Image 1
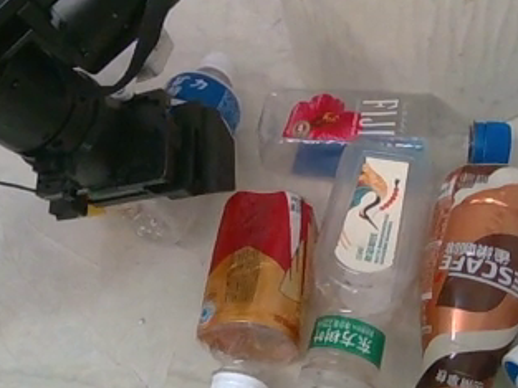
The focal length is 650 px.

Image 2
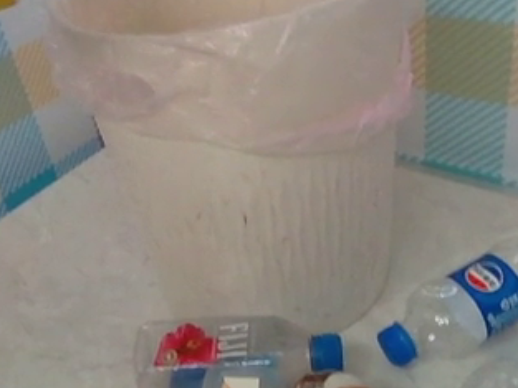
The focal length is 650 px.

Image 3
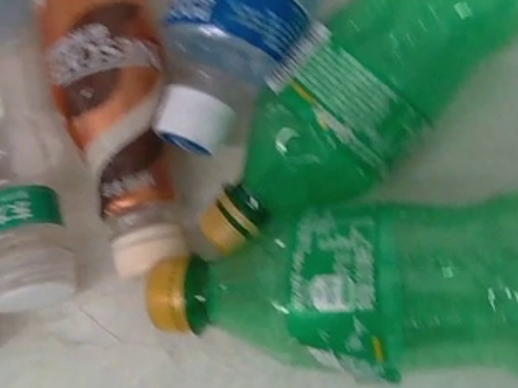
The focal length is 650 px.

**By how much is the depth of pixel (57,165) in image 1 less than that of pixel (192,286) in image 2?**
17.5 cm.

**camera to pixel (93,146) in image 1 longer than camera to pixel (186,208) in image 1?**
No.

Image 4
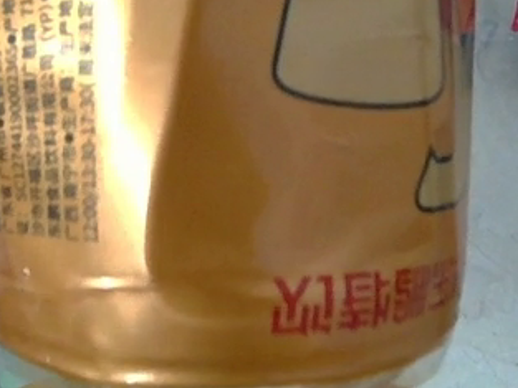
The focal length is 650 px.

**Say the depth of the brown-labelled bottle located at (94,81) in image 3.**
27.7 cm.

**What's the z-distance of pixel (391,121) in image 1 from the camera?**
42.8 cm.

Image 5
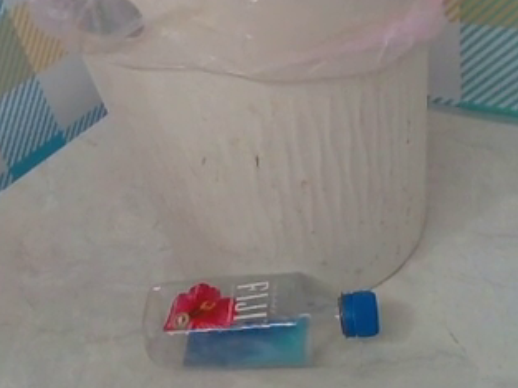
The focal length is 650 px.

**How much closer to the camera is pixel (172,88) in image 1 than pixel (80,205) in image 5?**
20.5 cm.

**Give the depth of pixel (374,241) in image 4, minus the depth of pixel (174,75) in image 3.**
-22.3 cm.

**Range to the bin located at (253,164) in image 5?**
40.4 cm.

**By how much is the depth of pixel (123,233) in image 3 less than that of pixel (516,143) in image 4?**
4.7 cm.

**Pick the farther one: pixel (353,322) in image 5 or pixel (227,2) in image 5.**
Pixel (353,322) in image 5.

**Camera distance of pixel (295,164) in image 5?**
40.6 cm.

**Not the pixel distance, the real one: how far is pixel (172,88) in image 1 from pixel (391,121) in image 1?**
15.6 cm.

